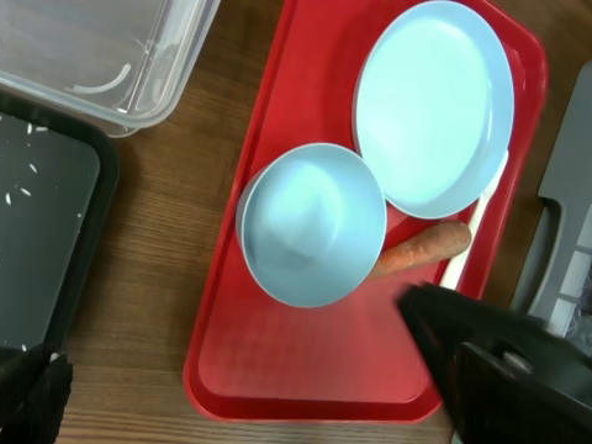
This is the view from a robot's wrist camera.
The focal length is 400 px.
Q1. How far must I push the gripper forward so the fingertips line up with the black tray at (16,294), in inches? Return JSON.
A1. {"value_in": 5.5}

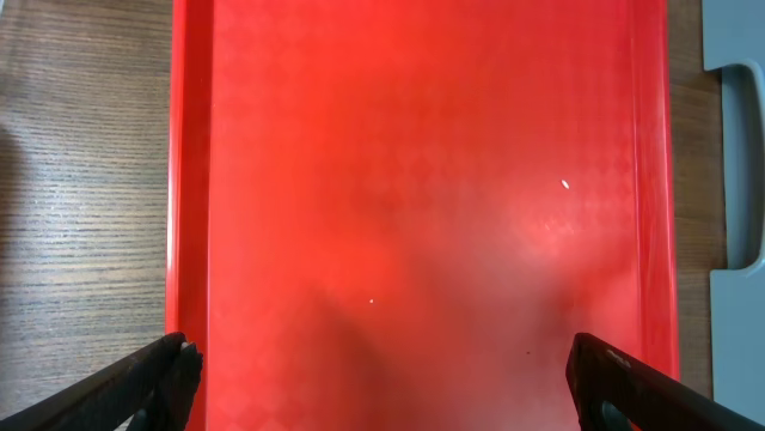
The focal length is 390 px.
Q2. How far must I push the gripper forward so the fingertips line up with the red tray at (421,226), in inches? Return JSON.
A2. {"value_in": 4.7}

